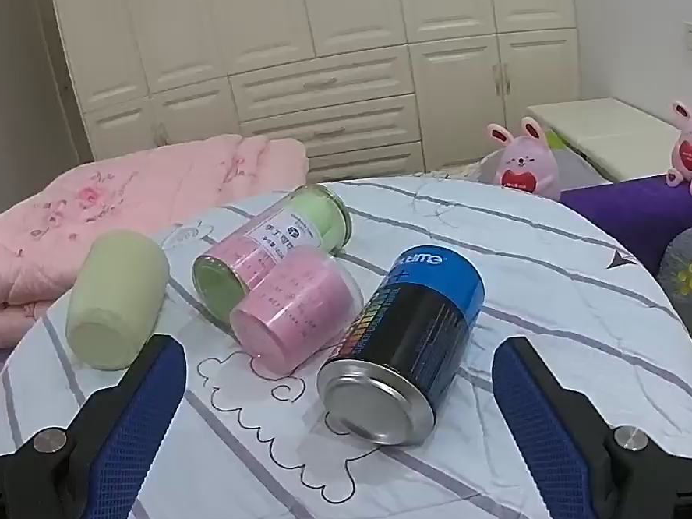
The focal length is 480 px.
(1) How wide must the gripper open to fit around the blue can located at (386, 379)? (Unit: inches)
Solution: 2.4 in.
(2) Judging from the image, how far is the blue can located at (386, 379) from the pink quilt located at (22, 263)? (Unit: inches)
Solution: 40.4 in.
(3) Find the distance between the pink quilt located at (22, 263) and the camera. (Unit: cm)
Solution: 92.8 cm.
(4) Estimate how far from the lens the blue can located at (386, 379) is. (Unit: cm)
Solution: 21.7 cm.
